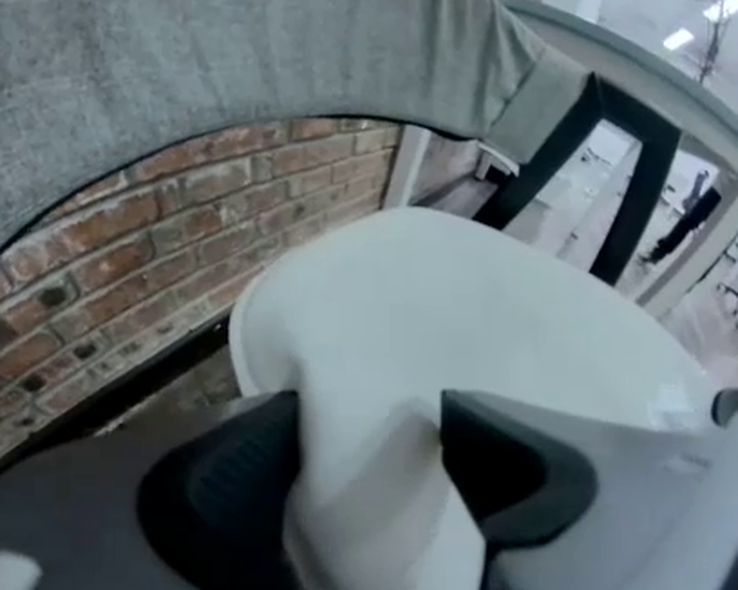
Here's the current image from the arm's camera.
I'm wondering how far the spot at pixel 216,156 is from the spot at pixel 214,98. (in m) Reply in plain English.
Roughly 0.254 m in a straight line.
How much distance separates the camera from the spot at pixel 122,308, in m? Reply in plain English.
The spot at pixel 122,308 sits about 0.324 m away.
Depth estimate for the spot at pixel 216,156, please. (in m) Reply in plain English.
It's 0.310 m away.
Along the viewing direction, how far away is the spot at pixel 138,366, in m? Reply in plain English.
I'd say 0.407 m.
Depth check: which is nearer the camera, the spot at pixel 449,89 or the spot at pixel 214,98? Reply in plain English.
The spot at pixel 214,98 is the nearer one.
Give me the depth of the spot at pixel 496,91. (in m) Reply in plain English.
That's 0.188 m.
